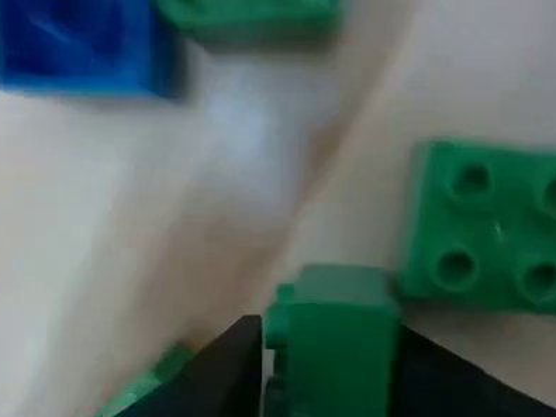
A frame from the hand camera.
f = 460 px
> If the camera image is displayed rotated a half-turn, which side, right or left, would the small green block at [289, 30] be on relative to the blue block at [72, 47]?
left
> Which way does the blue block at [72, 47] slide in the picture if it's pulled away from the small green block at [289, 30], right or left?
left
